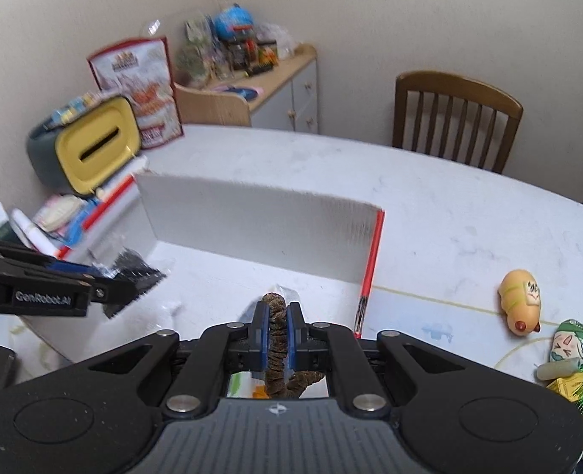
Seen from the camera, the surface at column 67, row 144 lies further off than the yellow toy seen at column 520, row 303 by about 0.135 metres.
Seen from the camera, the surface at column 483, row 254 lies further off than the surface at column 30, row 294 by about 0.246 metres.
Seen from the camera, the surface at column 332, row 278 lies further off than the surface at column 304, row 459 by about 0.300 metres.
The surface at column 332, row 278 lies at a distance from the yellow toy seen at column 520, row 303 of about 0.211 metres.
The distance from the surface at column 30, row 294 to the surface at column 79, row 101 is 0.445 metres.
